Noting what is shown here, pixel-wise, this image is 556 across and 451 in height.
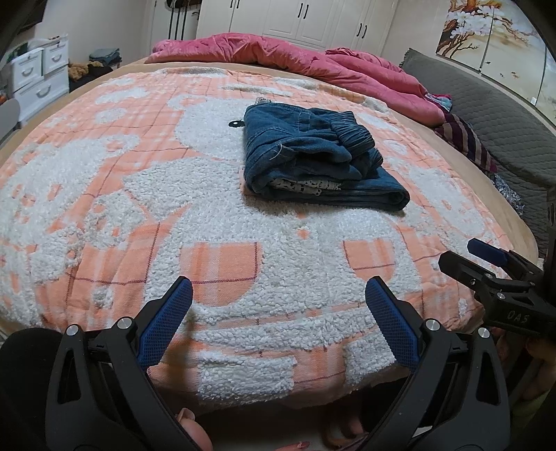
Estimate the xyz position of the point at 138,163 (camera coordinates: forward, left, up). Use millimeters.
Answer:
(186, 147, 61)

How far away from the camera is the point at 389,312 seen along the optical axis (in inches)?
3.19

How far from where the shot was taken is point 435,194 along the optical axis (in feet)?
0.943

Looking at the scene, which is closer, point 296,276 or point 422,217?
point 296,276

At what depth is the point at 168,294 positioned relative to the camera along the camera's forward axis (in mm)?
91

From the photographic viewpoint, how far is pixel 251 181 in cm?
17.2

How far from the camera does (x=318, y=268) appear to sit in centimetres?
15.3

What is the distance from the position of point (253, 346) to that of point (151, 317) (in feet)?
0.228

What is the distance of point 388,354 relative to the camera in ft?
0.408

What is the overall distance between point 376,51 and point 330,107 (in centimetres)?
280.1

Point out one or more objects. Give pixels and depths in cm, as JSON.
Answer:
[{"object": "peach-and-white blanket", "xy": [122, 208], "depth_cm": 14.6}, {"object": "blue pants", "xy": [313, 156], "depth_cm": 17.5}]

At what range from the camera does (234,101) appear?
360mm

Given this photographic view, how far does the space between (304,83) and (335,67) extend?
448 mm

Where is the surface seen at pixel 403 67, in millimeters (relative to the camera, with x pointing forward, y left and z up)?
(1470, -1288, 1574)

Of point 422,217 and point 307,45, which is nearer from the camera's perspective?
point 422,217

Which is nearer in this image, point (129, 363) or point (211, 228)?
point (129, 363)

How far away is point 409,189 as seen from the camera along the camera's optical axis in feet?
0.879

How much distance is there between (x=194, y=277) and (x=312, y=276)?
0.268 feet
